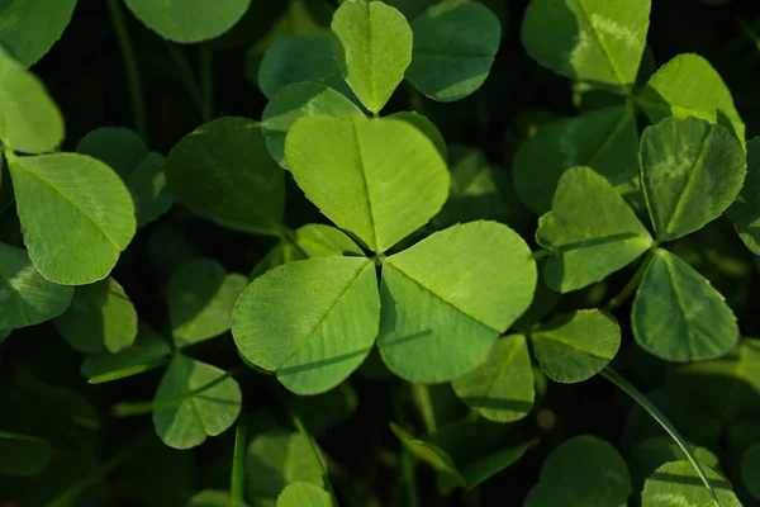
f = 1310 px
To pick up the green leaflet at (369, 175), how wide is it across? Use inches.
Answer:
Looks like 0.8 in.
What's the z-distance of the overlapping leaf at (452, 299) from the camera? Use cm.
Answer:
Close to 15.1 cm.
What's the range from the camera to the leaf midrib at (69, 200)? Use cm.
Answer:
It's about 15.9 cm away.
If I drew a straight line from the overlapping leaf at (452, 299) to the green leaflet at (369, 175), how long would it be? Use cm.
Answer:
1.7 cm
